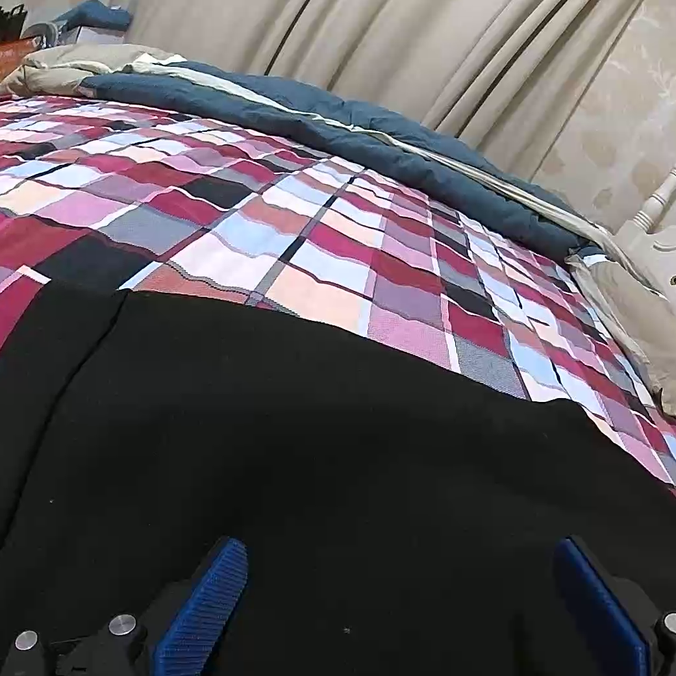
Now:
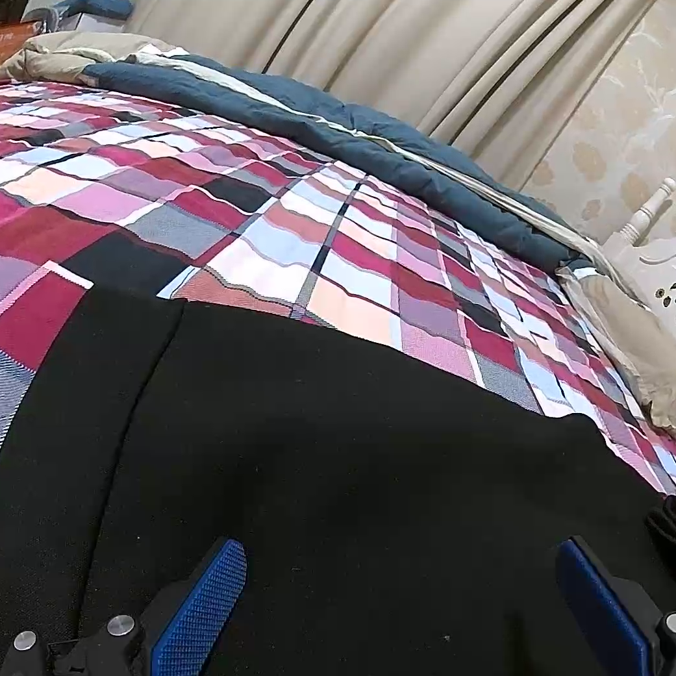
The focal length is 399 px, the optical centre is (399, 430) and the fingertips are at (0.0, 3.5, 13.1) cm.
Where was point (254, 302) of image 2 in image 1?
[211, 292]
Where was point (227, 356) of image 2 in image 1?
[159, 340]
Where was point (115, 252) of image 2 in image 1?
[84, 253]
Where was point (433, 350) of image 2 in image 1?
[404, 333]
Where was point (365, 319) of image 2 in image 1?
[331, 304]
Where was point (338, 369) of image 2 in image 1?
[278, 351]
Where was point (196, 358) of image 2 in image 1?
[130, 344]
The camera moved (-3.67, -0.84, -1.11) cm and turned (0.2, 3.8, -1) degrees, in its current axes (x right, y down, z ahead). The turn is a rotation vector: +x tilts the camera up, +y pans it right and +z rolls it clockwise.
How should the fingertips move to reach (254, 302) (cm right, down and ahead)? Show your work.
Same point in image 1: (211, 292)
Lens distortion: too large to triangulate
Estimated depth: about 20.0 cm
Right of the camera: about -7.9 cm
Down from the camera: about -7.0 cm
From the fingertips = (right, down, depth) - fingertips = (-7.9, -7.0, 20.0) - (0.0, 3.5, 13.1) = (-7.9, -10.5, 6.9) cm
Between the fingers? no
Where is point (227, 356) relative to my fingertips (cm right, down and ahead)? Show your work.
Same point in image 1: (159, 340)
Lens distortion: too large to triangulate
Estimated depth: about 13.8 cm
Right of the camera: about -6.4 cm
Down from the camera: about -2.8 cm
From the fingertips = (right, down, depth) - fingertips = (-6.4, -2.8, 13.8) - (0.0, 3.5, 13.1) = (-6.4, -6.3, 0.7) cm
Between the fingers? no
